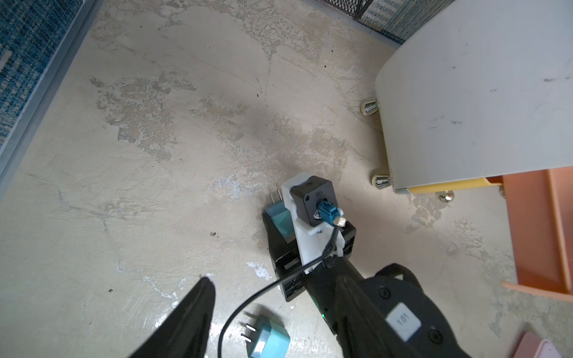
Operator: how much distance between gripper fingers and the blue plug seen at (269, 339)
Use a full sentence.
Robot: The separation between the fingertips and the blue plug seen at (269, 339) measures 217 mm.
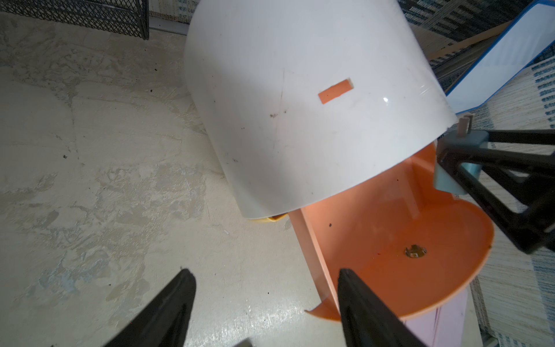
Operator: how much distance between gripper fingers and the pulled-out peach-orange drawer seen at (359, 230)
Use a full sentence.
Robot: The separation between the fingertips and the pulled-out peach-orange drawer seen at (359, 230) measures 133 mm.
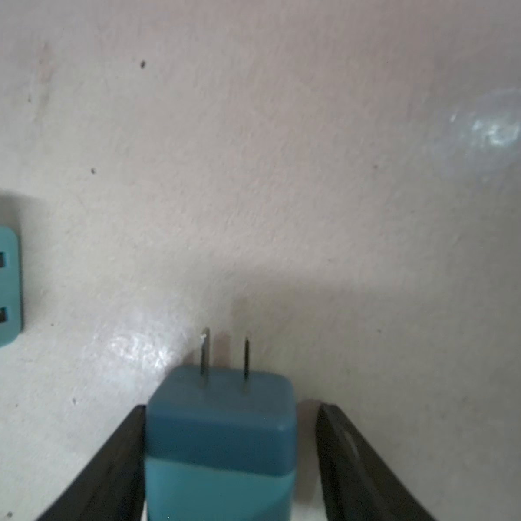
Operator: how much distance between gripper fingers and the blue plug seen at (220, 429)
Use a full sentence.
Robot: The separation between the fingertips and the blue plug seen at (220, 429) measures 22 mm.
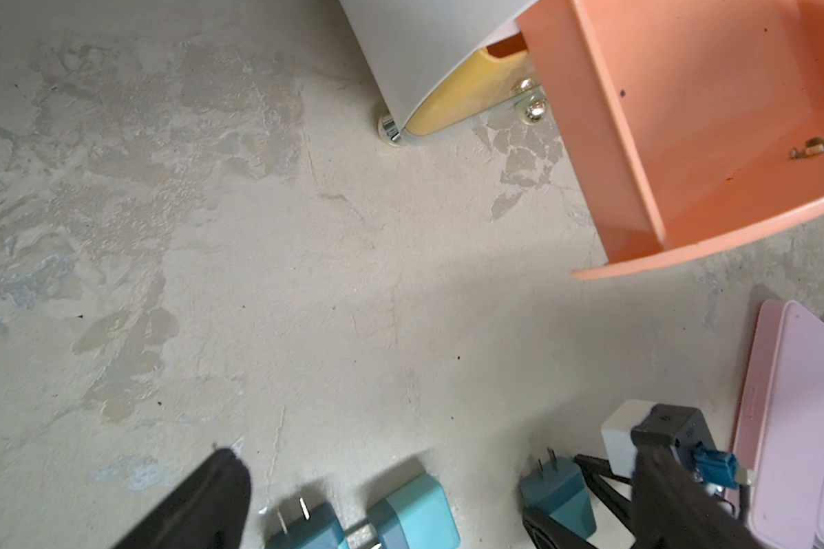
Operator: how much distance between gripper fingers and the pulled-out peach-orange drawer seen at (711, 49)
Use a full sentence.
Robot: The separation between the fingertips and the pulled-out peach-orange drawer seen at (711, 49) measures 206 mm.
